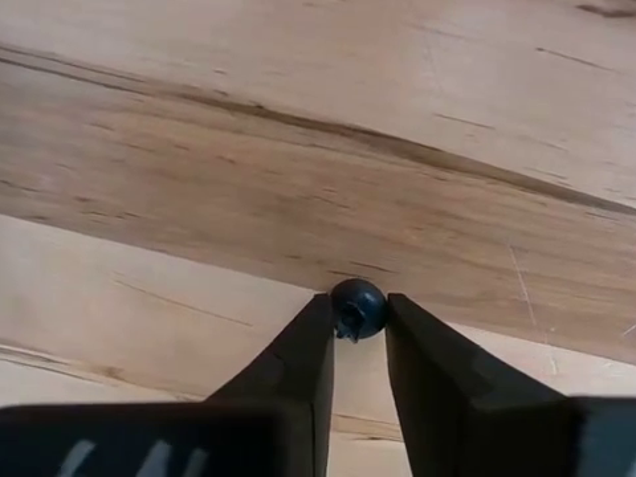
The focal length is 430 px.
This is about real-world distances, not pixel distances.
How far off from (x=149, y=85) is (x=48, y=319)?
0.241ft

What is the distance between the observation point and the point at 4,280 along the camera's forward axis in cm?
11.3

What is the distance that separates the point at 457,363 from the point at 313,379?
24 mm

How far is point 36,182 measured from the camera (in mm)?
100

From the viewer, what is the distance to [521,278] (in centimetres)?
11.4

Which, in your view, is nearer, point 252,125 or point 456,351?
point 456,351

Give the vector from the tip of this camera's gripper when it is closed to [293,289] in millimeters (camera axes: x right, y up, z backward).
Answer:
(-18, 5, -6)

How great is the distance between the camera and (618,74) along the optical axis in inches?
3.46

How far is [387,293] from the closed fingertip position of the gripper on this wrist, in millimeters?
10

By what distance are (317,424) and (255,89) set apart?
0.066 metres

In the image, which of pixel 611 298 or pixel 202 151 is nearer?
pixel 202 151

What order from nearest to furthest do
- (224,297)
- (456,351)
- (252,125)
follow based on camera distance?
(456,351), (252,125), (224,297)

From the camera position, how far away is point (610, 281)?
0.373 ft

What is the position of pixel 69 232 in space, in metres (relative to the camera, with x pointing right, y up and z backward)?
(-0.061, 0.001, -0.106)

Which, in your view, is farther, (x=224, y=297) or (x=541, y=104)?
(x=224, y=297)

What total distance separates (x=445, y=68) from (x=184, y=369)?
0.108m

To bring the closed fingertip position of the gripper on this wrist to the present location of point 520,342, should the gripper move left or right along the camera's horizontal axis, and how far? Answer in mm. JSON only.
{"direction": "right", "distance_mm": 47}

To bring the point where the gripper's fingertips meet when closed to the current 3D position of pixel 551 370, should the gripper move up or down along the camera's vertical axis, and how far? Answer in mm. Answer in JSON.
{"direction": "down", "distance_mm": 22}

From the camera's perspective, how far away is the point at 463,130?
94 mm

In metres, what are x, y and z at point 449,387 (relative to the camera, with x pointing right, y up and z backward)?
(0.019, -0.022, -0.063)

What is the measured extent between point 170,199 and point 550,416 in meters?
0.088

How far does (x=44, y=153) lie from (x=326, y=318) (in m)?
0.073

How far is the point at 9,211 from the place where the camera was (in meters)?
0.103

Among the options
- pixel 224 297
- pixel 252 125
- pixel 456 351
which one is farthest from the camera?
pixel 224 297

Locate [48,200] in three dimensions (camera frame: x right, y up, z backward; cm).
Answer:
(-6.4, 0.9, -10.2)

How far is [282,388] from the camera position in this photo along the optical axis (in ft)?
0.200

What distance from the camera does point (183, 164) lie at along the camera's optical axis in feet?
0.321
